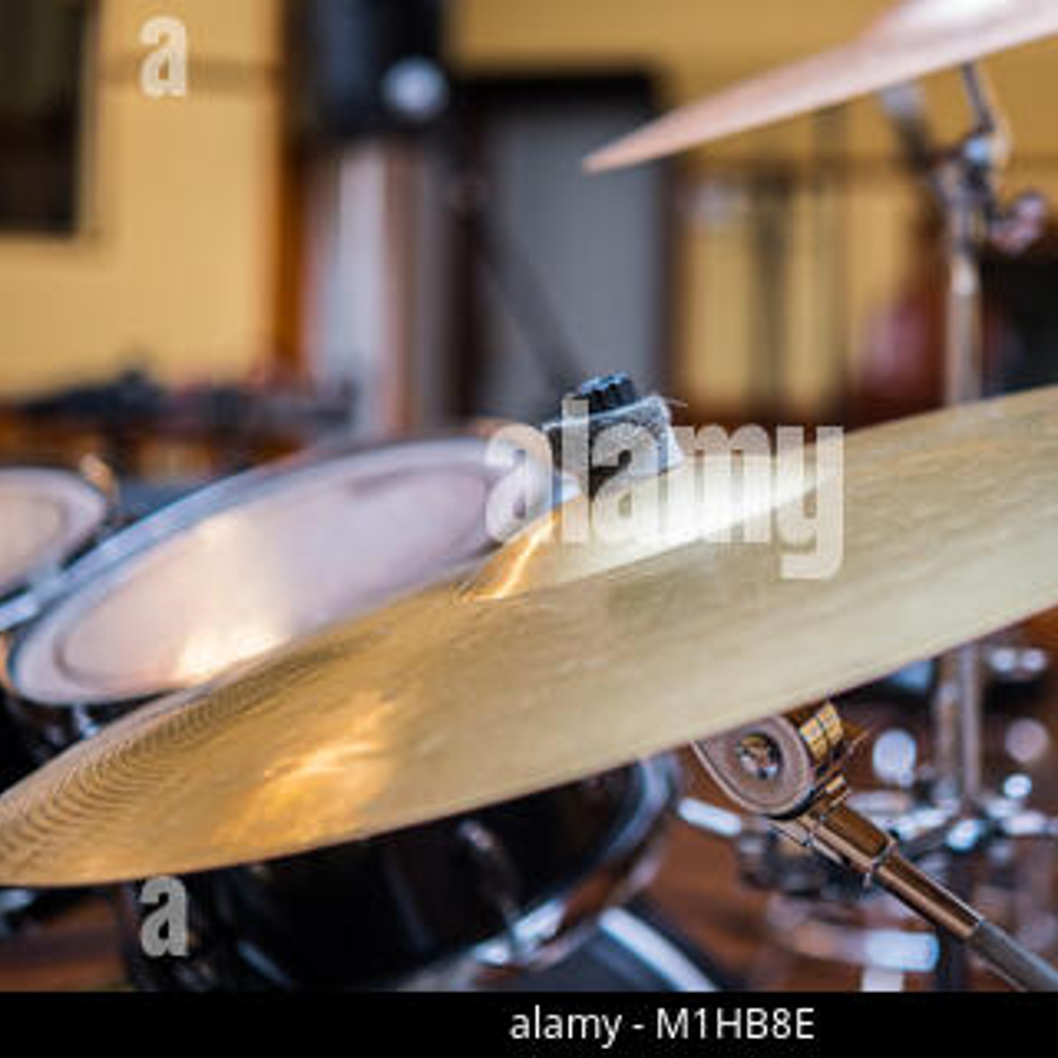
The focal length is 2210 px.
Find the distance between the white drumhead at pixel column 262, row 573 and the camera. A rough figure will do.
approximately 1138mm
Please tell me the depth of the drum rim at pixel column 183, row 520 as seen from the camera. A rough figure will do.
approximately 1163mm
